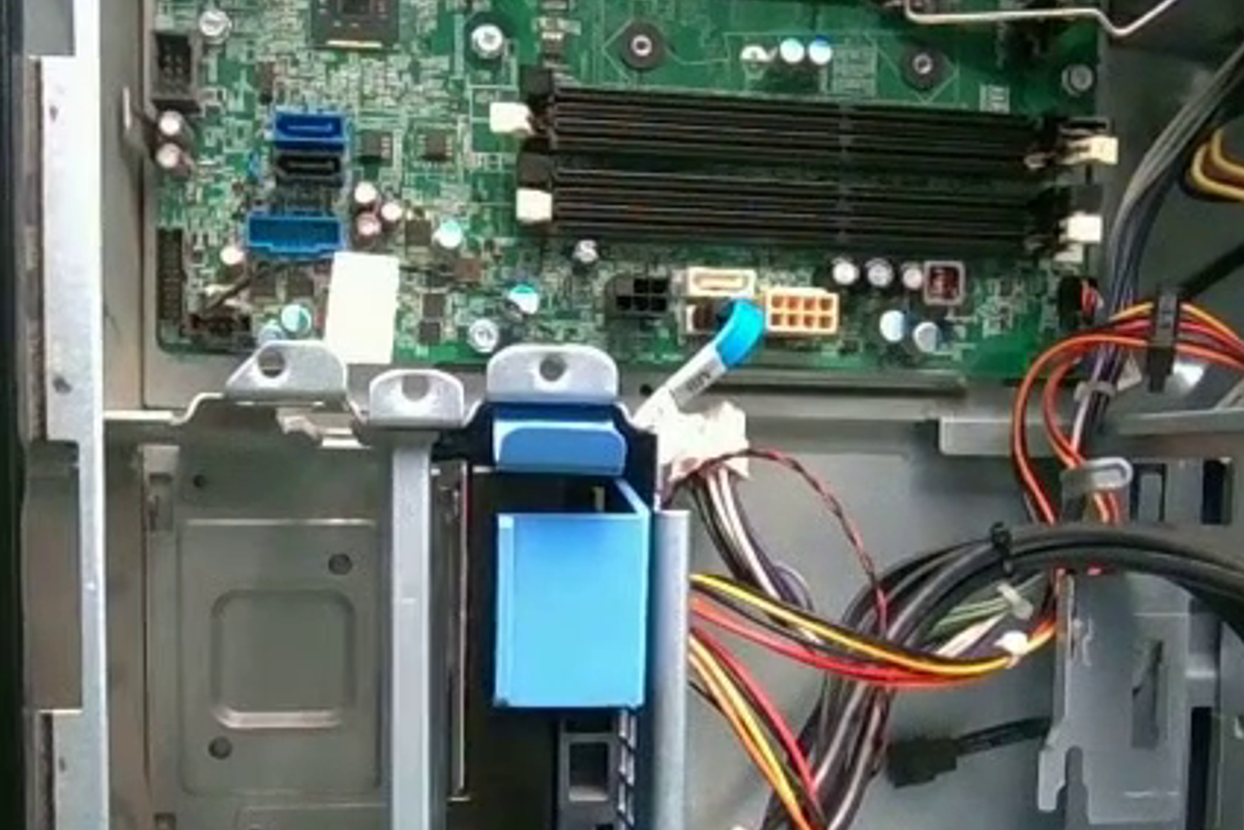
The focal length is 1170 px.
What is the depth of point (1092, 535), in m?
0.262
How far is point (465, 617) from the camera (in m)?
0.158
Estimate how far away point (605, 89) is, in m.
0.287
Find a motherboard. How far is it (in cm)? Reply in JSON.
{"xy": [497, 86], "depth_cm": 28.9}
